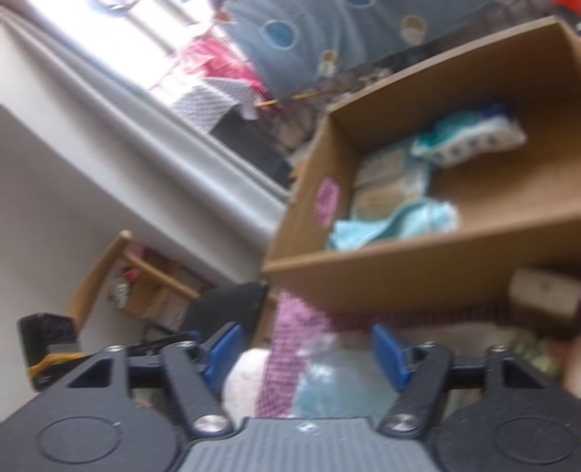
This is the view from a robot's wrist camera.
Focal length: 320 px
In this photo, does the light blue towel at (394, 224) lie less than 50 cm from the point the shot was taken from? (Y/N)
Y
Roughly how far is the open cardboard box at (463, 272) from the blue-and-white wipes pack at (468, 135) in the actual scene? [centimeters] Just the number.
19.0
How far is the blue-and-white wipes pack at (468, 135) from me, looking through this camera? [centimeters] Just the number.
31.7
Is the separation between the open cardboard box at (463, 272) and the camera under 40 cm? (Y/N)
Y
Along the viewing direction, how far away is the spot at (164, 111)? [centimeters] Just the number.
118.4
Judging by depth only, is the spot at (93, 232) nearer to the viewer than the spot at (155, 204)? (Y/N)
N
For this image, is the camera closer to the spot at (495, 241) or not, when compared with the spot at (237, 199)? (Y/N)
Y
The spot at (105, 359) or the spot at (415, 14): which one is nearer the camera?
spot at (105, 359)
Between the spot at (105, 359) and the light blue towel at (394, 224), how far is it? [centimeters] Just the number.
32.9
